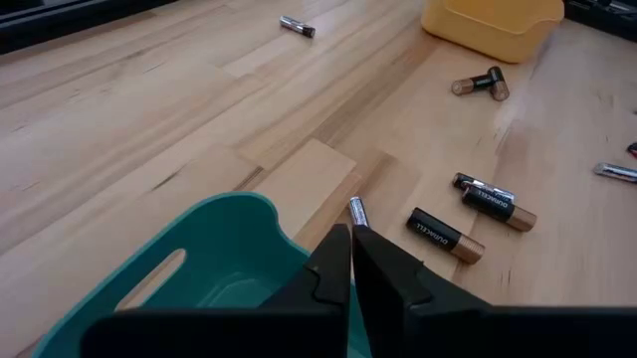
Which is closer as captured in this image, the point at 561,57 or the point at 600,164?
the point at 600,164

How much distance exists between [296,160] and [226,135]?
0.057m

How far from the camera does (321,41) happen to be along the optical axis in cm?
36.1

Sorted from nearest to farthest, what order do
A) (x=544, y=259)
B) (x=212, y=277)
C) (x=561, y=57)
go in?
(x=212, y=277) → (x=544, y=259) → (x=561, y=57)

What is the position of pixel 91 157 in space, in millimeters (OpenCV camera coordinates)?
(-154, -16, 214)

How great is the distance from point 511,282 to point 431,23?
329 mm

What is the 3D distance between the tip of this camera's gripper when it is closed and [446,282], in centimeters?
4.6

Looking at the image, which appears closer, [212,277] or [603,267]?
[212,277]

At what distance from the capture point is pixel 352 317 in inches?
6.02

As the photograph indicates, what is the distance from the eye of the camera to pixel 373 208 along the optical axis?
22.2cm

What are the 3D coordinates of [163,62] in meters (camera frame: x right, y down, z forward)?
(-0.144, -0.110, 0.293)

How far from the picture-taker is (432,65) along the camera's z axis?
0.363m

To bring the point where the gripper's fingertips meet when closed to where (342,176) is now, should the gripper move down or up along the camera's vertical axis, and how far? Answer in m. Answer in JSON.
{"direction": "up", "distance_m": 0.023}

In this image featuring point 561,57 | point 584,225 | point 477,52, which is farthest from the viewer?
point 561,57

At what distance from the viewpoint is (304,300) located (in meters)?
0.059

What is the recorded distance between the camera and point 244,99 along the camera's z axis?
27.5 cm

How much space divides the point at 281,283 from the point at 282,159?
0.322 ft

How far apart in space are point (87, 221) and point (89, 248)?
0.019m

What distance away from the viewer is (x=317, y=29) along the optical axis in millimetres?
377

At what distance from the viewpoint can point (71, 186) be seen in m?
0.199

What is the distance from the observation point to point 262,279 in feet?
0.566

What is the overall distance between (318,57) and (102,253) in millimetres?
264

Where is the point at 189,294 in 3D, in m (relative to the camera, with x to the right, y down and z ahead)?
(-0.063, 0.054, 0.154)

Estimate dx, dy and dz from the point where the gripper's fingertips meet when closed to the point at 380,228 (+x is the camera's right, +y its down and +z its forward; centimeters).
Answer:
(2.9, 1.1, 10.3)

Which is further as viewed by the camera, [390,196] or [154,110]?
[154,110]

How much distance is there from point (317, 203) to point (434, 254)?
83 mm

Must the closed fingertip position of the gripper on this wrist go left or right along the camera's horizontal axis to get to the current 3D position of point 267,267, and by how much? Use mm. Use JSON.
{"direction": "left", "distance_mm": 38}
